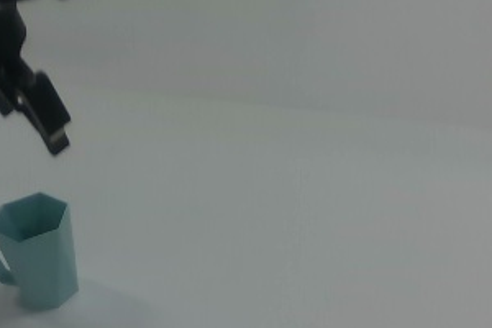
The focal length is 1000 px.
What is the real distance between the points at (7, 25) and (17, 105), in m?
0.08
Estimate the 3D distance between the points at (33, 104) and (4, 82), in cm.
4.6
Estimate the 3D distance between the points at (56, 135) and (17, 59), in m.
0.08
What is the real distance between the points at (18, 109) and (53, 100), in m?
0.04
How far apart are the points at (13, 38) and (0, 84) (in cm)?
5.0
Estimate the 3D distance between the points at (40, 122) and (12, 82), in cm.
4.2
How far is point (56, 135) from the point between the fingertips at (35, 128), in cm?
6.2
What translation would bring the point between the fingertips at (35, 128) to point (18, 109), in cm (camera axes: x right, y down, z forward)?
-0.7, -1.6, -7.6
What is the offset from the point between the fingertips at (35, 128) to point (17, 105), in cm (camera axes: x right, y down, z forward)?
-0.8, -1.9, -7.6
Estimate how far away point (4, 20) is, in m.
0.85
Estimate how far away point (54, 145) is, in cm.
91.6
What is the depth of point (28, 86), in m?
0.85
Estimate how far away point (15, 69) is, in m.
0.88
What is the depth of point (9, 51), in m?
0.86
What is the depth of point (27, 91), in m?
0.85
